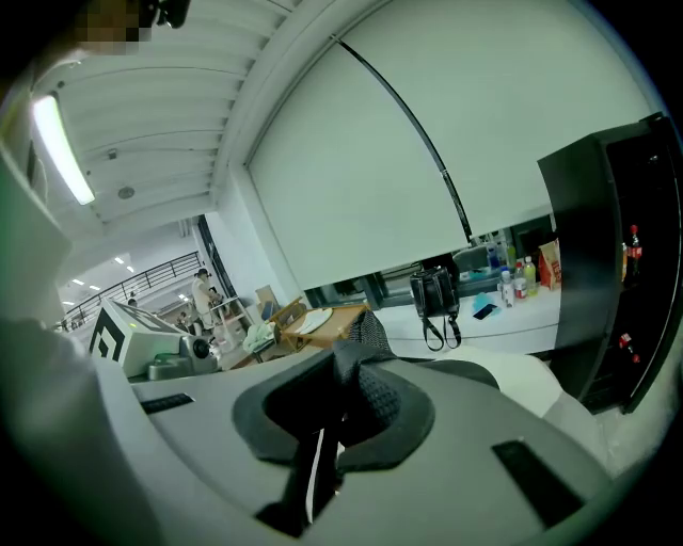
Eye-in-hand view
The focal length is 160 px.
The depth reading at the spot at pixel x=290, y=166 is 1.2 meters.
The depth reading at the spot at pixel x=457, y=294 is 0.8 meters.
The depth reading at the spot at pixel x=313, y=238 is 1.4 meters.
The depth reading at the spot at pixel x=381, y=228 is 1.0 meters.
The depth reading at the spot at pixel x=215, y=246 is 4.1 meters.
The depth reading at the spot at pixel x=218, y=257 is 4.3 meters.
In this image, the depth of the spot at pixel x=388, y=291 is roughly 1.5 meters.
